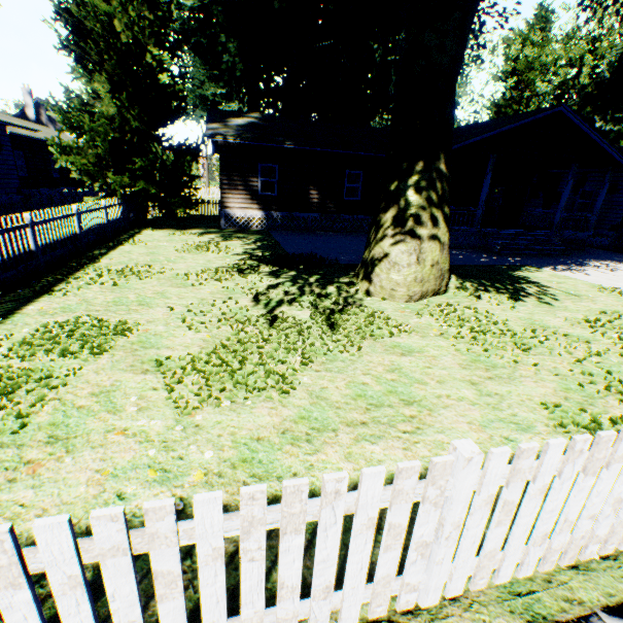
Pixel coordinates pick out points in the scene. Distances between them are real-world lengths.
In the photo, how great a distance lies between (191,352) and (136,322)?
1629 mm

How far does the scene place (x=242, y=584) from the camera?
1.68m

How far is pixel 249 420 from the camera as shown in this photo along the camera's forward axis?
3821 mm

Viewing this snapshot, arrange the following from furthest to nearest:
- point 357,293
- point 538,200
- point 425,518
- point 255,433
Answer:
point 538,200, point 357,293, point 255,433, point 425,518

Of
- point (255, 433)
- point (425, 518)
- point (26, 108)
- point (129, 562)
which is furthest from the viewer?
point (26, 108)

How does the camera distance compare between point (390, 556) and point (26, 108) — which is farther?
point (26, 108)

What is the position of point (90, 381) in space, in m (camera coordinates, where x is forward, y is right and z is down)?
(4.32, -2.90, 0.91)

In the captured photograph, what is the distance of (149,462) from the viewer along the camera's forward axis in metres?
3.17

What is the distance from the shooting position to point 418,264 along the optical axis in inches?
324

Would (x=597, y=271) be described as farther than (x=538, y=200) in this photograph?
No

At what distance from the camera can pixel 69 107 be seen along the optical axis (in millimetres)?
14094

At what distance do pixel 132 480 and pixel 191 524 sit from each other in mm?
1893

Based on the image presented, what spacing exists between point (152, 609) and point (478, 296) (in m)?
9.29

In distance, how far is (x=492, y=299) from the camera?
900 centimetres

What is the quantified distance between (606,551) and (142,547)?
10.8ft

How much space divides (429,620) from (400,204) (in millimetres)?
7876

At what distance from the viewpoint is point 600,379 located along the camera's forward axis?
5263 mm

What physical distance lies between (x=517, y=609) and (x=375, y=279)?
6.91m

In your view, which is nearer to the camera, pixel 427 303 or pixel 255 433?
pixel 255 433

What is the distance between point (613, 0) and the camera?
12.8 metres

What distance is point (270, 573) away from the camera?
2.36 metres

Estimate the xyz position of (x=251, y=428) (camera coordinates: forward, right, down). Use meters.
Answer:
(3.70, -0.67, 1.31)

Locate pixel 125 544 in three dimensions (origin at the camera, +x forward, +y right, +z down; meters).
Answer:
(1.41, -0.79, 0.99)
